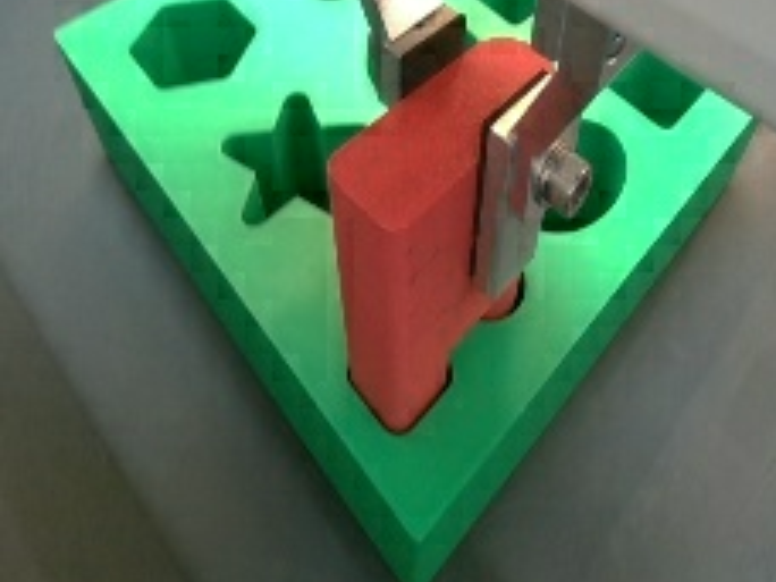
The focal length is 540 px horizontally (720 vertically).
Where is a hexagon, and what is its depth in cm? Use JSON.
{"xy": [202, 42], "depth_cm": 26.2}
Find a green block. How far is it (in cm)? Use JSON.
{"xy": [222, 90], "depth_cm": 21.7}
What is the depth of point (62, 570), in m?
0.149
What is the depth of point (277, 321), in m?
0.170
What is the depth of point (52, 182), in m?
0.258
